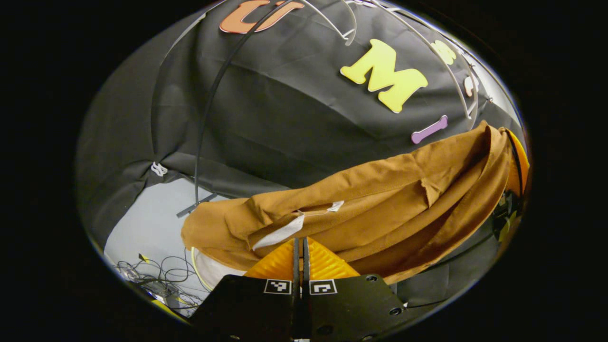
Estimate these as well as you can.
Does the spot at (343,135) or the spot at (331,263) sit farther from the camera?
spot at (343,135)
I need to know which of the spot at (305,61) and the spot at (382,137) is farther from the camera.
spot at (382,137)
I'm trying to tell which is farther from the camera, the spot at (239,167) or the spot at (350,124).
spot at (239,167)
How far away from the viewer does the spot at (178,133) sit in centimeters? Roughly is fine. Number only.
59
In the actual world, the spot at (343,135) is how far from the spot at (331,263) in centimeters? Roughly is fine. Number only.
62
